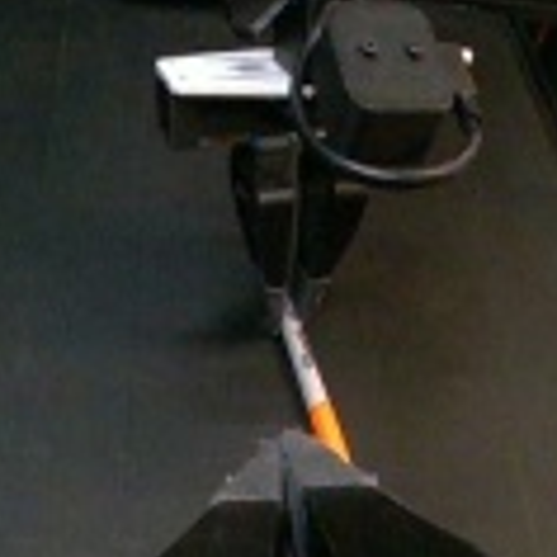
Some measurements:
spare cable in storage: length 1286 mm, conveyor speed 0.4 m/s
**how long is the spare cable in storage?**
1286 mm

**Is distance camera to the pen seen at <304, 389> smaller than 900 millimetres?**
Yep

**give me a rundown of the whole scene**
A black robot gripper with a boxy housing and a looped cable holds one end of a thin white and orange stick, possibly a pen or marker. The dark fingers of the camera's own gripper come in from the bottom edge, right by the orange end. Everything sits over a plain dark surface.

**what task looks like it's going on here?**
It looks like a pen-like stick is being handed over between two grippers.

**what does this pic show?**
Two dark grippers are at opposite ends of a slim white and orange pen-like object, over a dark surface.

